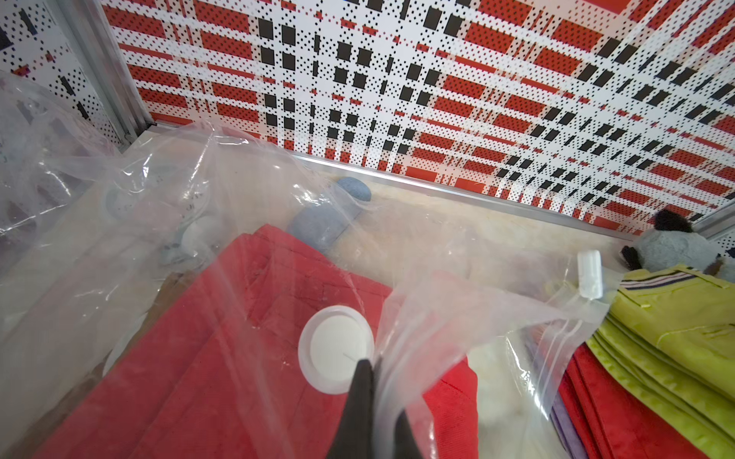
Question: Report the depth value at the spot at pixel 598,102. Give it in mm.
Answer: 425 mm

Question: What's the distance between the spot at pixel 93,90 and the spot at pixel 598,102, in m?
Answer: 0.778 m

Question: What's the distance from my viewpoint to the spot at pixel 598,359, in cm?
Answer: 29.9 cm

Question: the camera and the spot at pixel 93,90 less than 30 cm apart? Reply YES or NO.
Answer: NO

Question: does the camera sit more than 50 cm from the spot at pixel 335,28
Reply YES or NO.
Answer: NO

